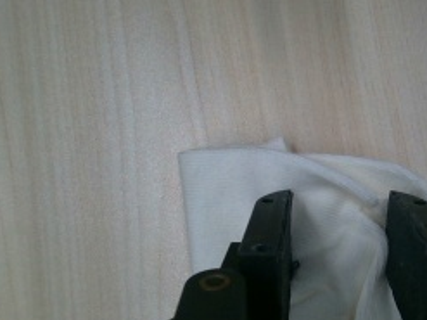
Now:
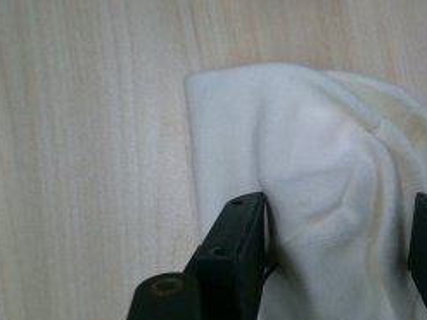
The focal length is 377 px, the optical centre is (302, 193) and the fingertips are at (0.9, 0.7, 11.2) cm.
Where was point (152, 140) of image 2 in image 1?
[154, 203]
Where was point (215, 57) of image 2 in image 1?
[218, 117]
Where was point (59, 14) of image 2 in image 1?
[62, 72]
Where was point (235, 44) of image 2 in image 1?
[239, 103]
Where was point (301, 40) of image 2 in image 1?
[306, 99]
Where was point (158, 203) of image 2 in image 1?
[159, 269]
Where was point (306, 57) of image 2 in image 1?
[312, 118]
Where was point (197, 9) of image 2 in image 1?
[200, 67]
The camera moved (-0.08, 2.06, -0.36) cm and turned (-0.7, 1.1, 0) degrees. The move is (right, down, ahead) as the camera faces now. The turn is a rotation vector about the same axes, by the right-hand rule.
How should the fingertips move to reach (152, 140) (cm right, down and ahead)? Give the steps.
Same point in image 1: (154, 203)
Lens distortion: small
Corrected for the turn = (154, 203) rotated by (0.7, -1.1, 0) degrees = (146, 198)
Disparity in y = 198 - 140 = 58 px
Pixels from centre = 198 - 193 = 5 px
Depth = (focal length * move down - pixels from centre * move ahead) / disparity = (377 * 2.06 - 5 * (-0.36)) / 58 = (776.62 - (-1.8)) / 58 = 778.42 / 58 = 13.4 cm
Right of the camera = (x - centre x) * depth / focal length = (152 - 302) * 13.4 / 377 = -5.3 cm
Down from the camera = (y - centre y) * depth / focal length = (140 - 193) * 13.4 / 377 = -1.9 cm
From the fingertips = (right, down, depth) - fingertips = (-5.3, -1.9, 13.4) - (0.9, 0.7, 11.2) = (-6.2, -2.6, 2.2) cm
Is that point where the fingertips would close? no
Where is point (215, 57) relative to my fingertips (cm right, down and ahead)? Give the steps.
Same point in image 1: (218, 117)
Lens distortion: small
Corrected for the turn = (218, 117) rotated by (0.7, -1.1, 0) degrees = (210, 112)
Disparity in y = 112 - 57 = 55 px
Pixels from centre = 112 - 193 = -81 px
Depth = (focal length * move down - pixels from centre * move ahead) / disparity = (377 * 2.06 - (-81) * (-0.36)) / 55 = (776.62 - 29.16) / 55 = 747.46 / 55 = 13.6 cm
Right of the camera = (x - centre x) * depth / focal length = (215 - 302) * 13.6 / 377 = -3.1 cm
Down from the camera = (y - centre y) * depth / focal length = (57 - 193) * 13.6 / 377 = -4.9 cm
From the fingertips = (right, down, depth) - fingertips = (-3.1, -4.9, 13.6) - (0.9, 0.7, 11.2) = (-4.0, -5.6, 2.4) cm
Is that point where the fingertips would close? no
